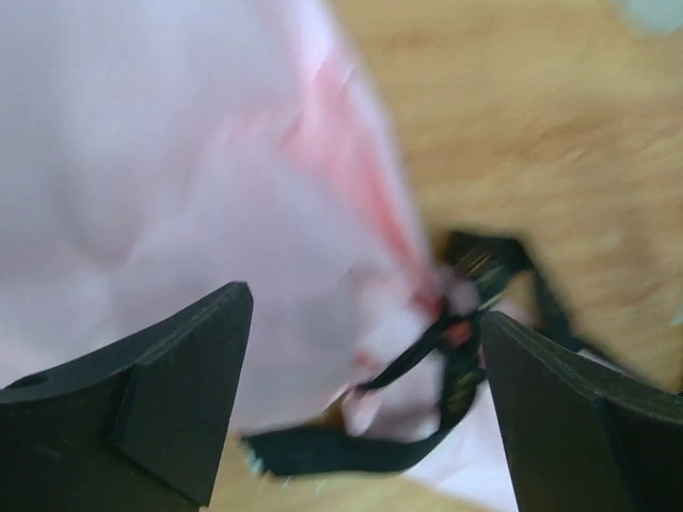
Distance, the surface at (379, 243) to the surface at (571, 354)?
156mm
Distance, the surface at (35, 70) to the surface at (458, 115)?
217mm
Distance, the surface at (672, 86) to the surface at (509, 112)?
156mm
Find the distance between the surface at (571, 354) and the camera.
101mm
Where along the depth axis is the surface at (509, 112), counting from the camera?
287mm
Determine whether the surface at (388, 216) or the surface at (672, 86) is closer to the camera.
the surface at (388, 216)
Please report the distance between the lens and the surface at (35, 70).
212mm
What's the z-distance of the surface at (379, 243) from the camera?
251mm
